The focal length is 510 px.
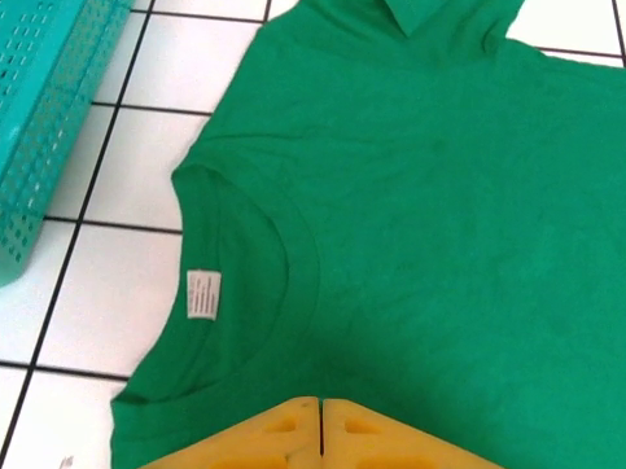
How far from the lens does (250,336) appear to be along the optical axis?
31.5cm

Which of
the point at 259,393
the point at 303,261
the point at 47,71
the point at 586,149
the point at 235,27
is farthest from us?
the point at 235,27

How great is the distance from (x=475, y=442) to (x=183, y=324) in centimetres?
18.6

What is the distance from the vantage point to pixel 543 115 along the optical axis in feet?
1.28

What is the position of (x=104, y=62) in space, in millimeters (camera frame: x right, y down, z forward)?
(-159, -130, 388)

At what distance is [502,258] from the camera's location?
1.117 ft

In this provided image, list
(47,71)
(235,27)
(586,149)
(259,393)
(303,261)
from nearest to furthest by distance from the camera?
(47,71)
(259,393)
(303,261)
(586,149)
(235,27)

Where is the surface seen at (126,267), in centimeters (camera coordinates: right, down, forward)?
(-12.3, 2.2, 33.7)

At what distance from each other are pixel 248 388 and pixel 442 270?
0.14 metres

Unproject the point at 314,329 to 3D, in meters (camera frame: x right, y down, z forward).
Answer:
(0.001, 0.059, 0.317)

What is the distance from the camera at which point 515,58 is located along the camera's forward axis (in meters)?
0.41

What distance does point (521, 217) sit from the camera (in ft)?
1.16

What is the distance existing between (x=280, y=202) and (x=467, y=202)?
0.425 ft

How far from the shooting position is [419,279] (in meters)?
0.33

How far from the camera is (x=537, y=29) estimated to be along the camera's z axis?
43.3 cm

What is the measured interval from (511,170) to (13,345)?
35.3 cm

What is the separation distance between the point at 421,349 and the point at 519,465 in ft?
0.27

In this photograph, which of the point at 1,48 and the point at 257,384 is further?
the point at 1,48

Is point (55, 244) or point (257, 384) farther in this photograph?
point (55, 244)

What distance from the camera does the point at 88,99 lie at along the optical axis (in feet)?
1.23

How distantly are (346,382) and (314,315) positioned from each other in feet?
0.15

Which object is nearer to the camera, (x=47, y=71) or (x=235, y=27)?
(x=47, y=71)

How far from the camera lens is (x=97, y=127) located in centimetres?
38.3
